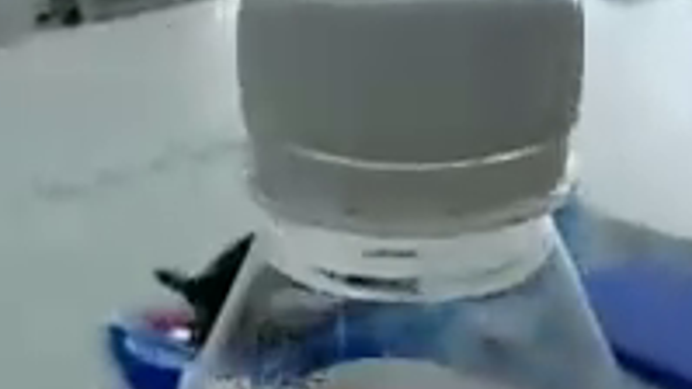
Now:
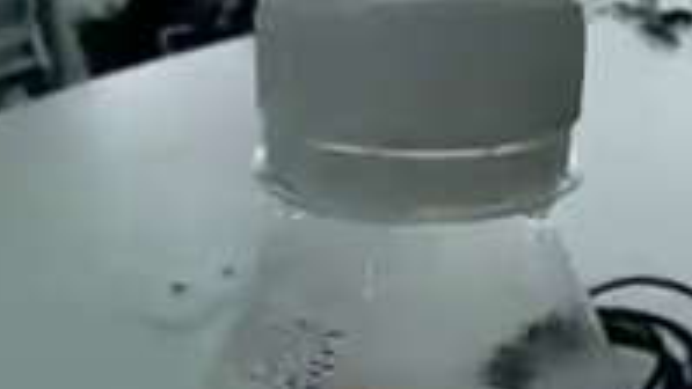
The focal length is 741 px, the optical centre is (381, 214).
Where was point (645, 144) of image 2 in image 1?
[599, 102]
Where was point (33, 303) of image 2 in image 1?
out of view
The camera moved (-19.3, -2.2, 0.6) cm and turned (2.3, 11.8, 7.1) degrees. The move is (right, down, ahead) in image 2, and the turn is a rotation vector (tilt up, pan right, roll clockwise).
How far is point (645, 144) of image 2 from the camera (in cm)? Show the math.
In image 1: (599, 102)
Lens distortion: too large to triangulate
Depth by eye ≈ 64.2 cm
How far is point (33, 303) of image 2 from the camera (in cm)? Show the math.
In image 1: out of view, so can't triangulate
Depth by eye ≈ 42.0 cm
